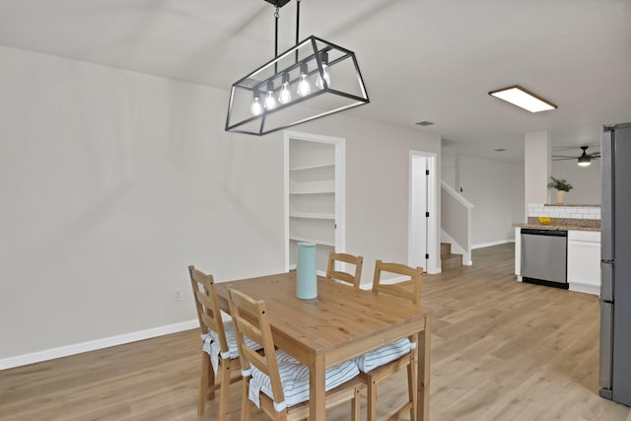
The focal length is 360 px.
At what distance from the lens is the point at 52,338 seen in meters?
2.99

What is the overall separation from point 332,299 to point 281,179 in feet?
7.72

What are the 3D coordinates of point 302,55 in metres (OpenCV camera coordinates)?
(-0.11, -1.27, 2.94)

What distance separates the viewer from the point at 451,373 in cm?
271

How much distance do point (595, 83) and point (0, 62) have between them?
526cm

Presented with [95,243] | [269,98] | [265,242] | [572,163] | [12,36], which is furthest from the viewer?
[572,163]

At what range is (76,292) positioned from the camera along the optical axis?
121 inches

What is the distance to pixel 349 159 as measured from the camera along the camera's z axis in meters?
4.92

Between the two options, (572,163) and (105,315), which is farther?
(572,163)

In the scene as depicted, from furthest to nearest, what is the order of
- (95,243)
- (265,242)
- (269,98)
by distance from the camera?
(265,242) > (95,243) > (269,98)

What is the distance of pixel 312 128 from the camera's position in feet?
14.8

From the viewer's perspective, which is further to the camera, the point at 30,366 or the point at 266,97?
the point at 30,366

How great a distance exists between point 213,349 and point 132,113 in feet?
7.78

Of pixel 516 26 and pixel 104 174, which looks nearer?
pixel 516 26

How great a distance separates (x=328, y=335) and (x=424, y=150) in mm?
5018

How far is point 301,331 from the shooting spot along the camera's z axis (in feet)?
5.29

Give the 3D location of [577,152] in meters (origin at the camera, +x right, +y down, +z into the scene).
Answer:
(6.28, -1.39, 8.57)

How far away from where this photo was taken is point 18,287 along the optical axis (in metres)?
2.85

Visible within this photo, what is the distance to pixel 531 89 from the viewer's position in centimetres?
370

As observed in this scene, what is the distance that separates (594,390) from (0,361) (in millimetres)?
4385

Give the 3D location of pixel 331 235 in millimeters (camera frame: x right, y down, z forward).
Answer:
(260, 393, 5703)

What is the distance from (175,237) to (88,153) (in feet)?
3.46

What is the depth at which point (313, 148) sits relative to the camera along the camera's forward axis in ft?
19.6
